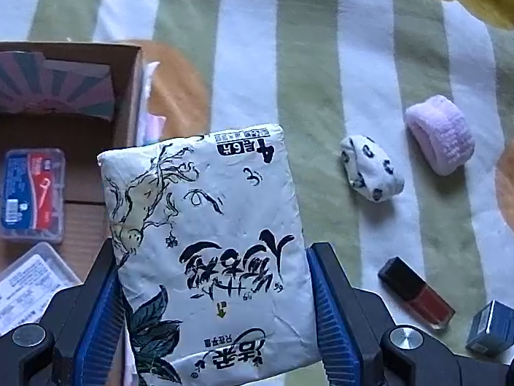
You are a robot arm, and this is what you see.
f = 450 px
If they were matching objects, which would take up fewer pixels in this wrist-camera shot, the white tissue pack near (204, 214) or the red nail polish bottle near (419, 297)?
the red nail polish bottle
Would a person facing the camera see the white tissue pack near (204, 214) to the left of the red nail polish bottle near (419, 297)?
no
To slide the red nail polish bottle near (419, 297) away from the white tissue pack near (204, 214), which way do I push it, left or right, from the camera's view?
right
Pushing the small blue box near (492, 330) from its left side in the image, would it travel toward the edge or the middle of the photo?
the edge
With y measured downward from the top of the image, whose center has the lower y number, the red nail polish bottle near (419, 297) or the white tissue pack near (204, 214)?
the white tissue pack
